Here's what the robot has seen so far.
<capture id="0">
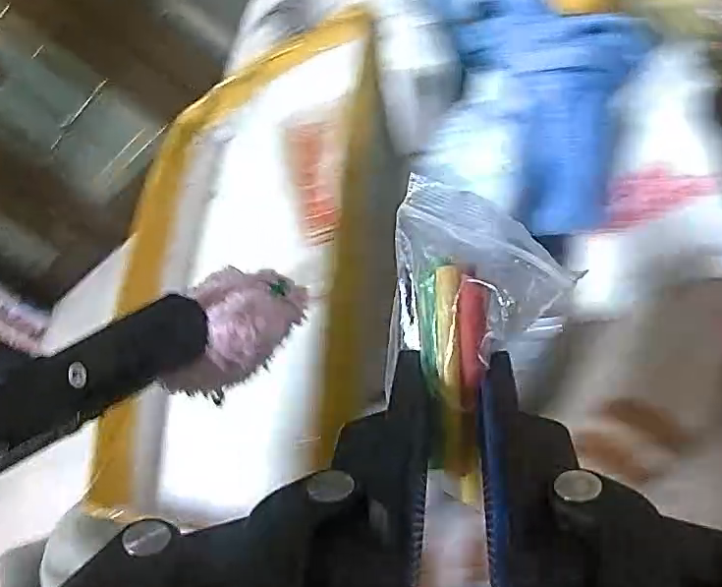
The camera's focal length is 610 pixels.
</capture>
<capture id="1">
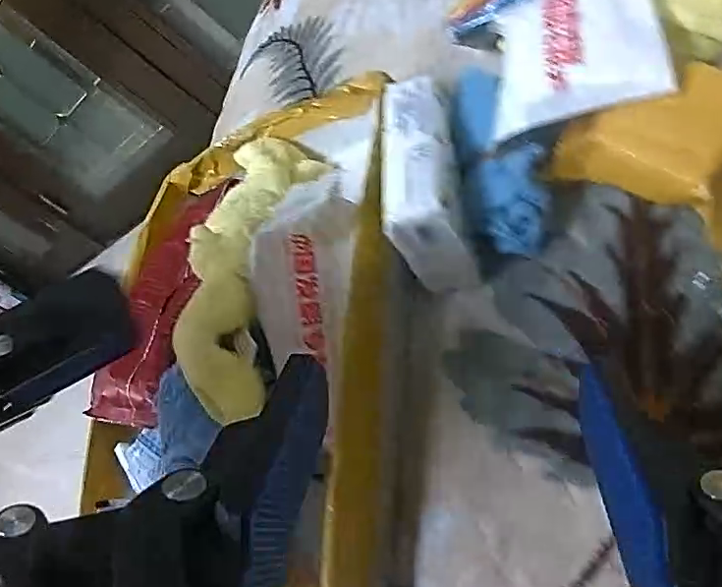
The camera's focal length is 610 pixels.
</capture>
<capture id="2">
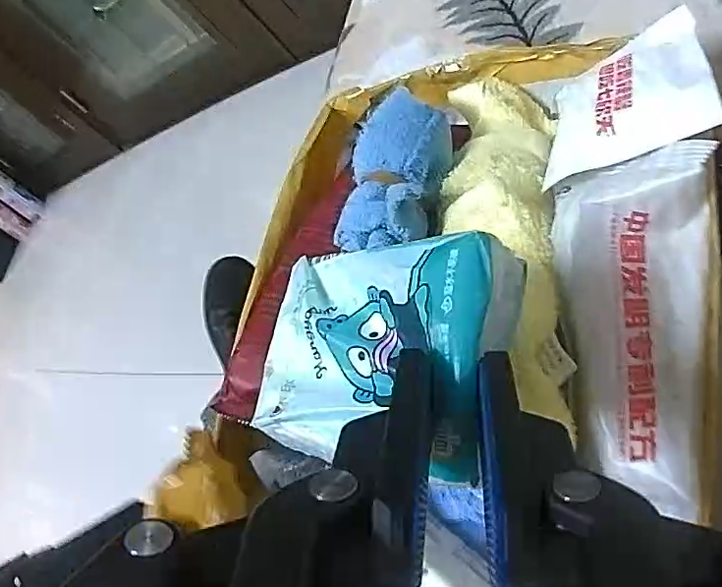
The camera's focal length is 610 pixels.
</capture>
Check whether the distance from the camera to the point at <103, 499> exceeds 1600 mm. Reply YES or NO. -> NO
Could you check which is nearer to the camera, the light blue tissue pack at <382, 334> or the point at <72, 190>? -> The closer one is the light blue tissue pack at <382, 334>.
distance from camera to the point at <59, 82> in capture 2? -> The point at <59, 82> in capture 2 sits about 1666 mm away.
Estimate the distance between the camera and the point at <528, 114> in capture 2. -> 243 mm or so.
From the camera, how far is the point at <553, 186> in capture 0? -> Its depth is about 176 mm.
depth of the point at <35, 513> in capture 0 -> The camera is 1785 mm from the point at <35, 513> in capture 0.
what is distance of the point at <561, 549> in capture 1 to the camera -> It's roughly 170 mm from the lens.
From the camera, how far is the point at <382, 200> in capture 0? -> The camera is 290 mm from the point at <382, 200> in capture 0.
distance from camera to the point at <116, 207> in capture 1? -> It's 1847 mm away.
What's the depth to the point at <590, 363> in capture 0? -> Depth: 196 mm.
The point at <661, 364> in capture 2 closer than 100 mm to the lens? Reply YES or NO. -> NO
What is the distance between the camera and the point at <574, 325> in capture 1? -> Maybe 199 mm.
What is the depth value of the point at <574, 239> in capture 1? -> Its depth is about 213 mm.
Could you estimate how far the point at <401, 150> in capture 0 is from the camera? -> 307 mm.
